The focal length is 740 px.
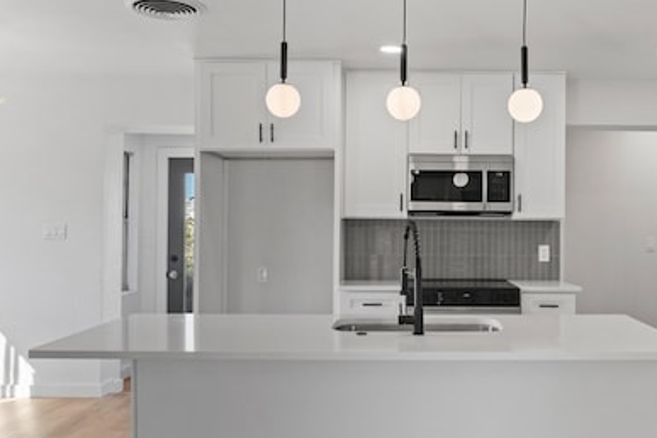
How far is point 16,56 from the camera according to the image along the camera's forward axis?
5.12 m

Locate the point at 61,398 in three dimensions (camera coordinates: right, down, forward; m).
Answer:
(-1.95, 1.32, 5.67)

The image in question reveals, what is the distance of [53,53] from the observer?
498cm

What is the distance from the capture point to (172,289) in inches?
264

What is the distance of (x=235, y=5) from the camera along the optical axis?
3.73m

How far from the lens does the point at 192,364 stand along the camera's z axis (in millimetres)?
2881

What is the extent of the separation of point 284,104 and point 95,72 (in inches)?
112

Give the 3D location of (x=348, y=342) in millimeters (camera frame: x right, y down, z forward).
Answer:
(76, 447, 2685)

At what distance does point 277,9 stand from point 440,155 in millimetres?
1732

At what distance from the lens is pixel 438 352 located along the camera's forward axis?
2500mm

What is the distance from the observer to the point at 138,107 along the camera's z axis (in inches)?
222

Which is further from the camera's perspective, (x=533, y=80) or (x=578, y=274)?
(x=578, y=274)

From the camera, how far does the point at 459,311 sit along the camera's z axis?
15.6 feet

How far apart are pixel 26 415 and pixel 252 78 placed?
2715 millimetres

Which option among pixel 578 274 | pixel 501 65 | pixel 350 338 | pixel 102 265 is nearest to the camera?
pixel 350 338

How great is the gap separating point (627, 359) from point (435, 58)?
270cm

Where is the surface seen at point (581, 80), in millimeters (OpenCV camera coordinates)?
(1830, -1004, 5220)

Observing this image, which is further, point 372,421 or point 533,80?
point 533,80

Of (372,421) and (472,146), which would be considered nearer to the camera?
(372,421)

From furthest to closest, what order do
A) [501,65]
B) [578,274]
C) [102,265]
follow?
1. [578,274]
2. [102,265]
3. [501,65]

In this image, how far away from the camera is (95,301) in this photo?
5676 mm

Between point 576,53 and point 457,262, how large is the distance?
69.5 inches

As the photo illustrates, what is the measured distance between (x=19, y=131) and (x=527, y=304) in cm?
389
